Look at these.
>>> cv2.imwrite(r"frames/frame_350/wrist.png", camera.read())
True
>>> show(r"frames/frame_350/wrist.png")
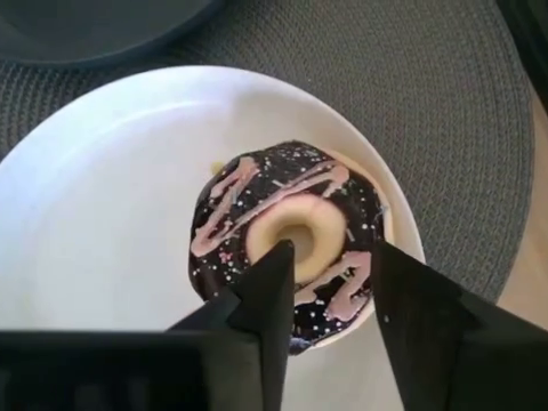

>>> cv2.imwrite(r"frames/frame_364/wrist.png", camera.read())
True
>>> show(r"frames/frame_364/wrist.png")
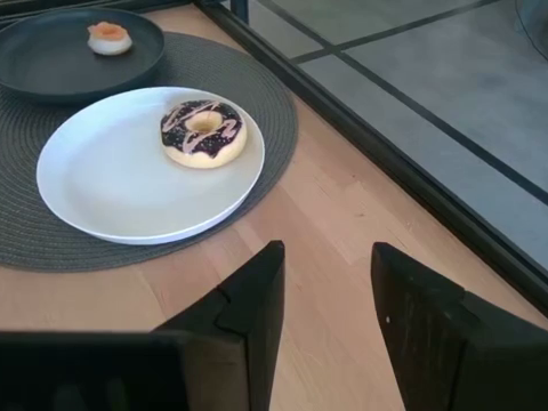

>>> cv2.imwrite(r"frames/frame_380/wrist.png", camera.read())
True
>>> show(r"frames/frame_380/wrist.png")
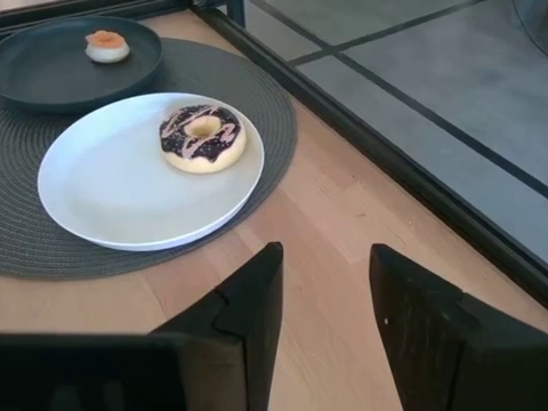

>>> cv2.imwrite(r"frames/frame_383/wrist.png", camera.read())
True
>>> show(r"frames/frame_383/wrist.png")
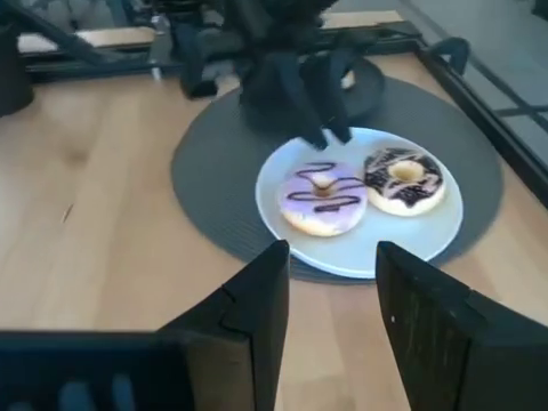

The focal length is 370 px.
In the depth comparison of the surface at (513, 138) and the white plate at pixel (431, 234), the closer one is the white plate at pixel (431, 234).
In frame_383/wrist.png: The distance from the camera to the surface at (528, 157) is 15.2 inches.
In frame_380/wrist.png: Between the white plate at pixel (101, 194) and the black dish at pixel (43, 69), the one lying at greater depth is the black dish.
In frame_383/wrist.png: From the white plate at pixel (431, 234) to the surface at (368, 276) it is 2.9 inches.
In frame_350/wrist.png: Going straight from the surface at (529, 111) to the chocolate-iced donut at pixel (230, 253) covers 6.1 inches.
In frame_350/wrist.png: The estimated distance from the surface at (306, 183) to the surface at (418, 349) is 3.2 inches.
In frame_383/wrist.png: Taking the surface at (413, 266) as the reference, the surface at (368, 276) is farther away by 8.3 inches.
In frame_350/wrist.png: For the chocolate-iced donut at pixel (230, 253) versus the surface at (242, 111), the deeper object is the surface at (242, 111).
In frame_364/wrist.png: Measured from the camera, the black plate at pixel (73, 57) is 18.3 inches away.
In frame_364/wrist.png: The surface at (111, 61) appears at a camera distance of 18.3 inches.
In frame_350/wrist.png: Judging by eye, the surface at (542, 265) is 6.2 inches from the camera.
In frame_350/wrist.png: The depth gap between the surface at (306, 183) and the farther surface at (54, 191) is 1.3 inches.
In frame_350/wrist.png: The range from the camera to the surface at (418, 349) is 2.9 inches.
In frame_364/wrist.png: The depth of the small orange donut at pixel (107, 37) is 18.2 inches.
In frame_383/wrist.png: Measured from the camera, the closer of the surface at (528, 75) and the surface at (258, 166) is the surface at (258, 166).
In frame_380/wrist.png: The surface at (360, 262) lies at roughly 11.8 inches from the camera.
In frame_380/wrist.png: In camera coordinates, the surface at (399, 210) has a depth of 13.3 inches.
